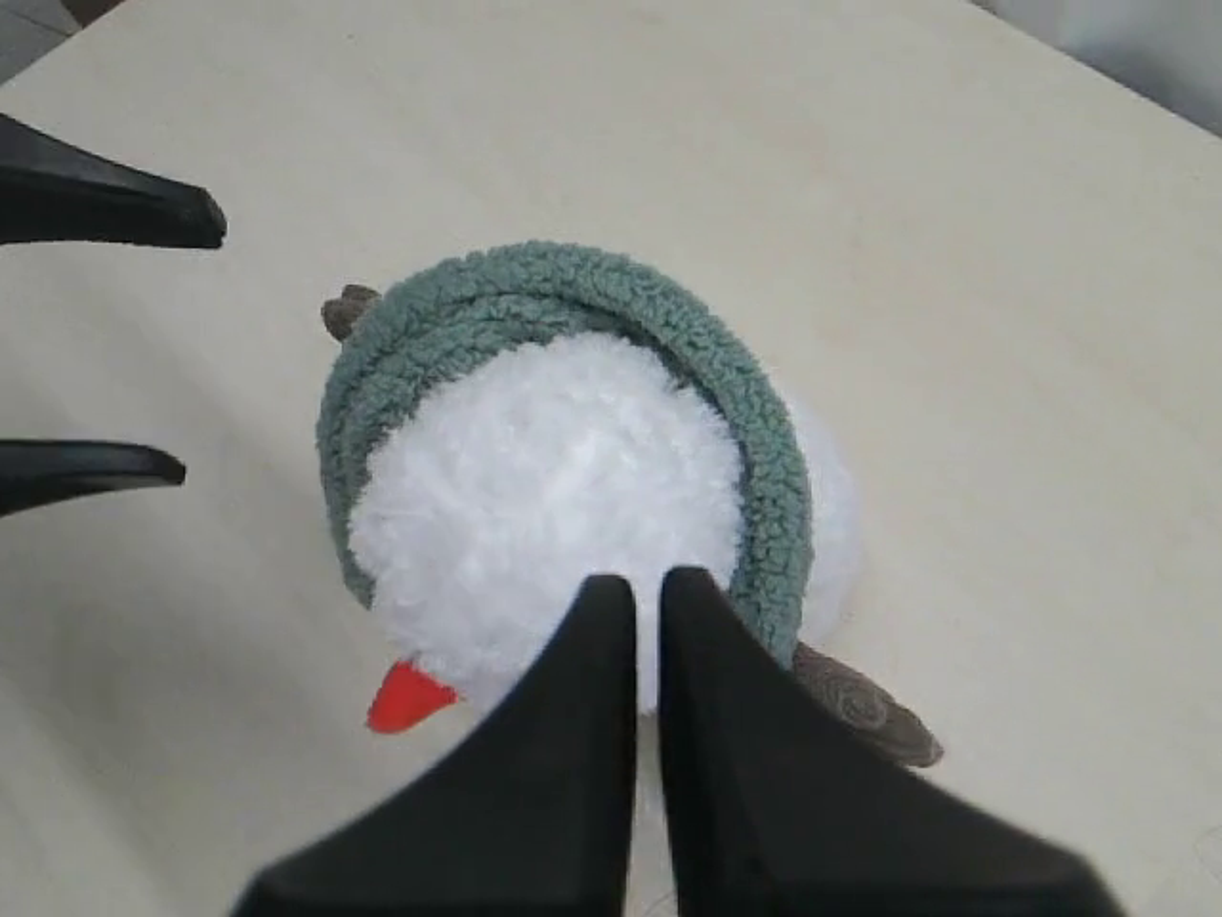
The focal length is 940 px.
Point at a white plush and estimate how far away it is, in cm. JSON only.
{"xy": [548, 469], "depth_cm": 22.4}
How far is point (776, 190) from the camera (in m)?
0.470
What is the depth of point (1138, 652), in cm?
36.6
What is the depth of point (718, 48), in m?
0.512
